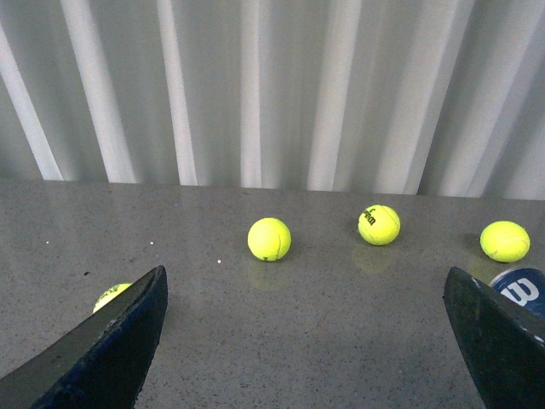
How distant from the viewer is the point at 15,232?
1.880 ft

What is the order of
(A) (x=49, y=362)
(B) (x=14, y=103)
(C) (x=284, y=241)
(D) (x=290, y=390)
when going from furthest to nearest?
(B) (x=14, y=103) > (C) (x=284, y=241) > (D) (x=290, y=390) > (A) (x=49, y=362)

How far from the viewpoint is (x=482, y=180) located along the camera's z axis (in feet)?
2.383

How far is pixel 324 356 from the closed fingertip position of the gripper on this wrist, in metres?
0.332

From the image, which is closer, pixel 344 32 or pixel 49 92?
pixel 344 32

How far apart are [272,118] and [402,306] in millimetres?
409

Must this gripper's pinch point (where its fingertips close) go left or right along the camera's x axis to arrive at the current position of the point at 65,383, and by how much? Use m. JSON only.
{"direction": "left", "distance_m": 0.045}

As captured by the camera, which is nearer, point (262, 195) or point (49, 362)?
point (49, 362)

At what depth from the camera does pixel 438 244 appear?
598mm

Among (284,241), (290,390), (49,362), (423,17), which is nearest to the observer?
(49,362)

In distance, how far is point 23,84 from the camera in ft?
2.046

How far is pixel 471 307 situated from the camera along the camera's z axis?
8.7cm

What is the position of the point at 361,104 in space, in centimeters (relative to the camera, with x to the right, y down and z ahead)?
(17.3, -20.4, 65.7)

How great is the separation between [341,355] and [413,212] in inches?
15.72

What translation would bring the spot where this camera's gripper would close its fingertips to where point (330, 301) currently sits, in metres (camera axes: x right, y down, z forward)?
(0.072, 0.105, 0.369)

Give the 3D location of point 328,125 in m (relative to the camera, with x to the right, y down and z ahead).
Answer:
(0.111, -0.166, 0.671)

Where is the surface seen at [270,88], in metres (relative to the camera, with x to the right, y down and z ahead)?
(-0.003, -0.226, 0.632)

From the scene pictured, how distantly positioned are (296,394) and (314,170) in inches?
18.54

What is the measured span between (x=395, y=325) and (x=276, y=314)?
15.6cm

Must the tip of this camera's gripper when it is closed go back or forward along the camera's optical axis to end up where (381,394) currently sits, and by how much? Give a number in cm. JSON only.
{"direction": "forward", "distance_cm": 25.5}

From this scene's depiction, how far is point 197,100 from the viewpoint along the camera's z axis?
0.650 metres

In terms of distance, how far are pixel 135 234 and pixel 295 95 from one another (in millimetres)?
393

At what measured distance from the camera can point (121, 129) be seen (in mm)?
681

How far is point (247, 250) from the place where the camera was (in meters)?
0.558

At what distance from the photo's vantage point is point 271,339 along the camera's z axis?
411 mm

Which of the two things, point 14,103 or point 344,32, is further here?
point 14,103

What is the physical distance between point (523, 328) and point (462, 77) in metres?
0.699
